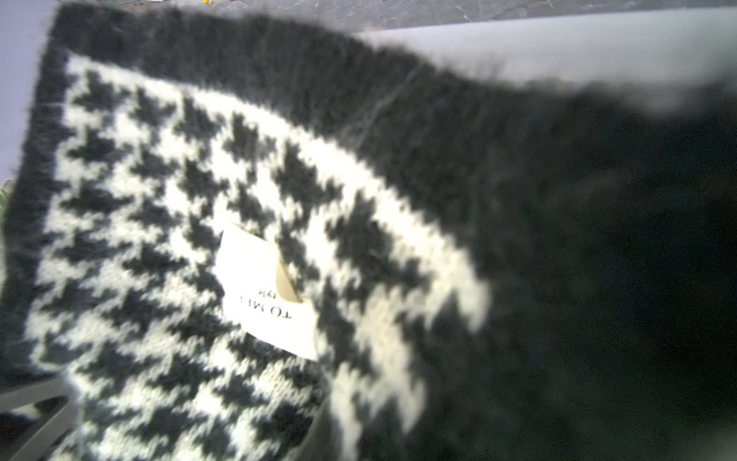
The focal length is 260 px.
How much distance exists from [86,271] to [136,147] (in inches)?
2.11

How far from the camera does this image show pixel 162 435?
0.396 ft

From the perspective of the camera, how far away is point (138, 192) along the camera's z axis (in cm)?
10.4

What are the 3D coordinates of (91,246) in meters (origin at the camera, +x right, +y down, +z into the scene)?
(-0.114, 0.008, 0.106)

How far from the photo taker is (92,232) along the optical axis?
106mm

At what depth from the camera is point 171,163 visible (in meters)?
0.100

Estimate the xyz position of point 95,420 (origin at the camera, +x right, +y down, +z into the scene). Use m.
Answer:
(-0.124, 0.082, 0.117)

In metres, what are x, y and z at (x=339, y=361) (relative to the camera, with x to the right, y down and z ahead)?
(-0.008, 0.036, 0.073)

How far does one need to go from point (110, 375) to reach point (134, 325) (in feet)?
0.091

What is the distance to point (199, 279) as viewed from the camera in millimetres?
109

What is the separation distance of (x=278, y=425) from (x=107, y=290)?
0.093 metres

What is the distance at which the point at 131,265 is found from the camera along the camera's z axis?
108mm

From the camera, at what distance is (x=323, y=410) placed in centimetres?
6.9

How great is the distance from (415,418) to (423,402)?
0.046 ft

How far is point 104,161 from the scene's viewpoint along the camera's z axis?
4.01 inches

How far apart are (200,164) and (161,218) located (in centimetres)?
3.0

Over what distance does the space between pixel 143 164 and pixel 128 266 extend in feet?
0.132

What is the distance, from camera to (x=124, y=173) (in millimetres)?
103
